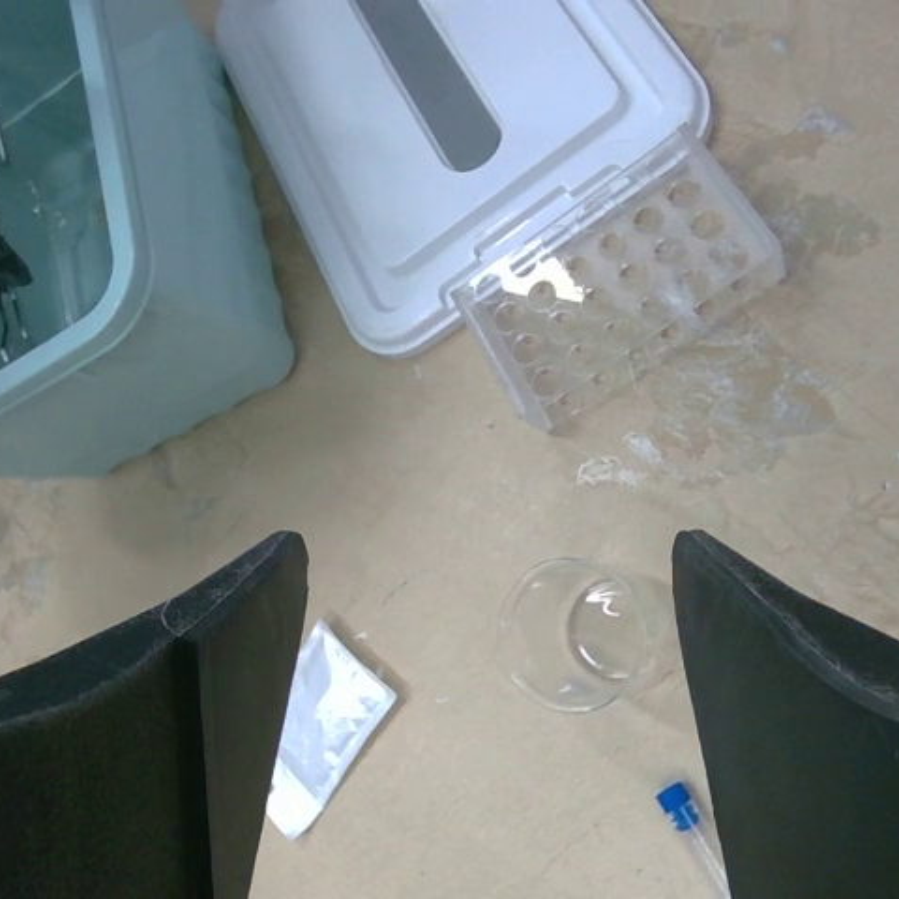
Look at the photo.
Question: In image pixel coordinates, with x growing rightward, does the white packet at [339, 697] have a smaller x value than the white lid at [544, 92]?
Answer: yes

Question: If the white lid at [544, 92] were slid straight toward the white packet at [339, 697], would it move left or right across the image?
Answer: left

